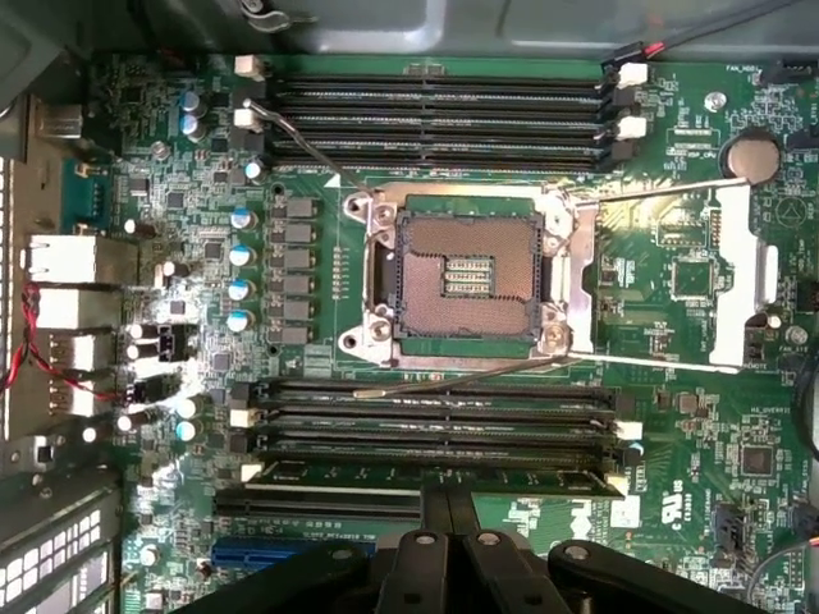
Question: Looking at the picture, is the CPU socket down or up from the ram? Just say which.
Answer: up

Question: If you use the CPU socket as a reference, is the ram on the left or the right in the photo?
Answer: left

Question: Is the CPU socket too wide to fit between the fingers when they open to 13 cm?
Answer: no

